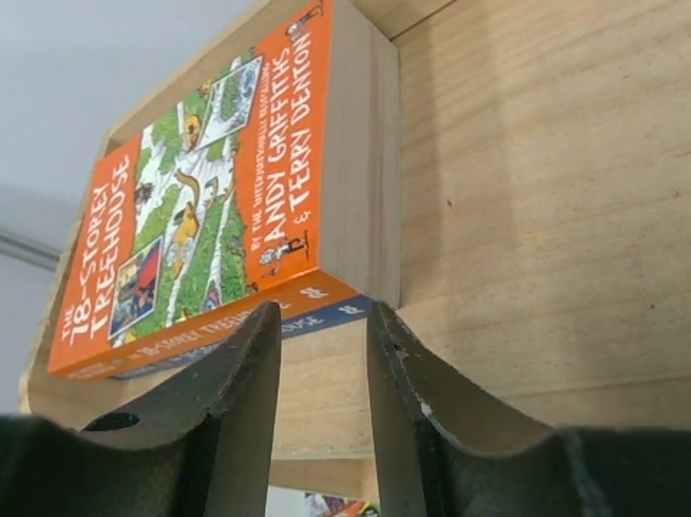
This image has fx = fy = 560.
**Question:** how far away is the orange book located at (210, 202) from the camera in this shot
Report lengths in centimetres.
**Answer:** 23.1 cm.

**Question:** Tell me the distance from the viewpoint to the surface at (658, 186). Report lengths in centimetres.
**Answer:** 15.5 cm.

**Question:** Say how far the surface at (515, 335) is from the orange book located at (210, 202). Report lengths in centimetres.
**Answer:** 13.2 cm.

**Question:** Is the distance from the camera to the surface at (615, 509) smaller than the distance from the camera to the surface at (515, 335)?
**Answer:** Yes.

